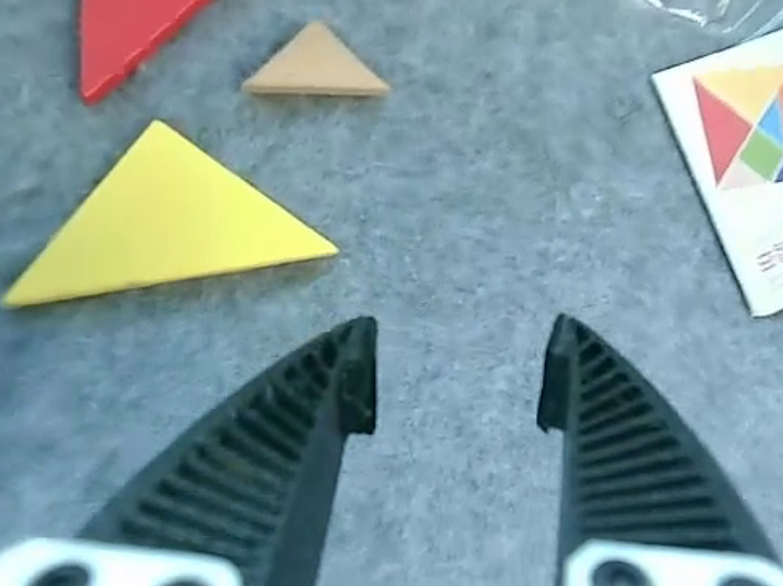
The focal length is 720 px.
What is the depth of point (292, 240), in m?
0.230
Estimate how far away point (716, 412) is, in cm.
26.6
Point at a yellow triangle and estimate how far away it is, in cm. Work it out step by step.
Pixel: (169, 218)
Edge pixels: (146, 131), (170, 280)
Size in the image = sqrt((170 - 146)^2 + (280 - 131)^2) = 151 px
Real size: about 4.7 cm
Depth = focal length * real size / size in the image = 720 * 4.7 / 151 = 22.4 cm
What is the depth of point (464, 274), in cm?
25.2
